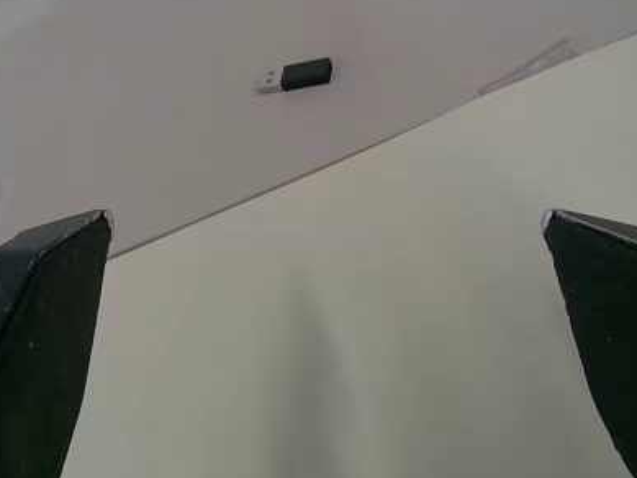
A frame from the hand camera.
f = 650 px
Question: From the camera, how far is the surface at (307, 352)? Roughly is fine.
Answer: 17 centimeters

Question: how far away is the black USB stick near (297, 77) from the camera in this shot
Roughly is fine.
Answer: 25 centimeters

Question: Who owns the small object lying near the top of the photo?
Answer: Can't tell from the photo

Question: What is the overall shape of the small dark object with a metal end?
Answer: A small, elongated rectangular block

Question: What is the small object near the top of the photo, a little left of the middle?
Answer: A USB stick

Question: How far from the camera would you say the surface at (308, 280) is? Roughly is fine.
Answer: 19 centimeters

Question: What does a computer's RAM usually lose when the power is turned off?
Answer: It loses the data that was temporarily stored in it.

